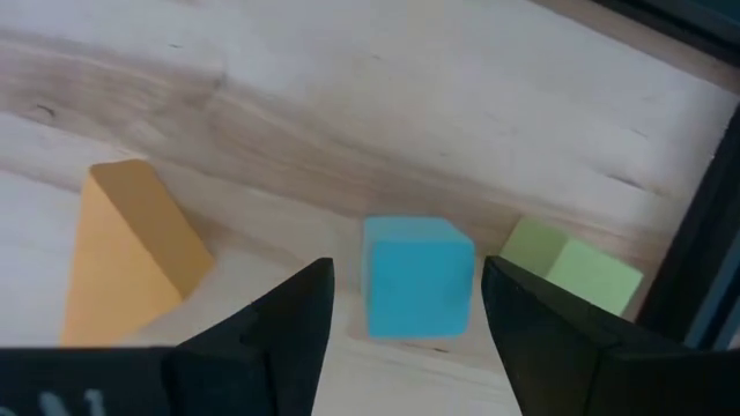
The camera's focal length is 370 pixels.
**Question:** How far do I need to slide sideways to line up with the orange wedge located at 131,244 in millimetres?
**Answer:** left by 74 millimeters

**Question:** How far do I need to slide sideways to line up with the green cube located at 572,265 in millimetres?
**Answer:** right by 48 millimeters

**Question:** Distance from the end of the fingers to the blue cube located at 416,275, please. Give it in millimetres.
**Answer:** roughly 11 millimeters

